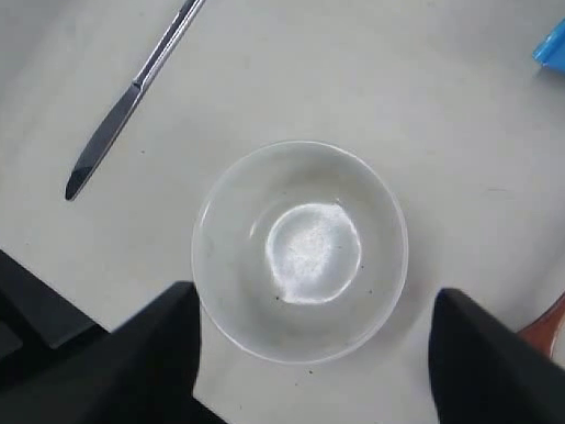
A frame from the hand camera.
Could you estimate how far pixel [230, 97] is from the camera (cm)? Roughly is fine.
Roughly 39 cm from the viewpoint.

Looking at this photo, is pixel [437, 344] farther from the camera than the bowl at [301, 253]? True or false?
False.

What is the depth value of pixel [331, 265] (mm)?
Looks like 347 mm.

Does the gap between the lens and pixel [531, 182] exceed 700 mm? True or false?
False.

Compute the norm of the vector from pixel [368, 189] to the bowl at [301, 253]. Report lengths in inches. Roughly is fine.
Roughly 3 in.

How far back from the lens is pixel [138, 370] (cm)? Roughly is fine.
8 cm, roughly.

